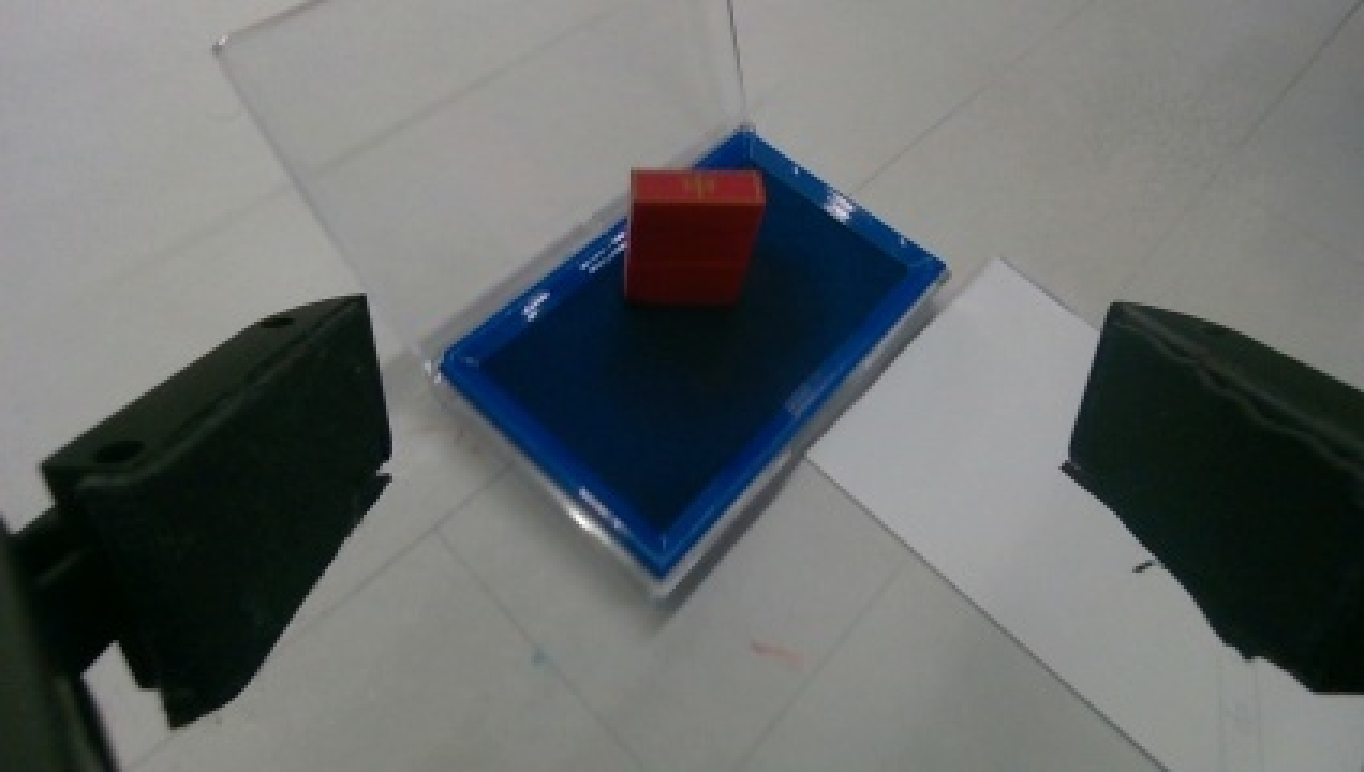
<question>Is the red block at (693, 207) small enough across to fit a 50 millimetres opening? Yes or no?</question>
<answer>yes</answer>
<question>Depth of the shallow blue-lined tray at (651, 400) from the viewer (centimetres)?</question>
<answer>Its depth is about 18.5 centimetres.</answer>
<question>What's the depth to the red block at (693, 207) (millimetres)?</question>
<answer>Depth: 168 millimetres.</answer>
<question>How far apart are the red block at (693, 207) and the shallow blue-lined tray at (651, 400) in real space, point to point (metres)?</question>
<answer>About 0.051 metres.</answer>
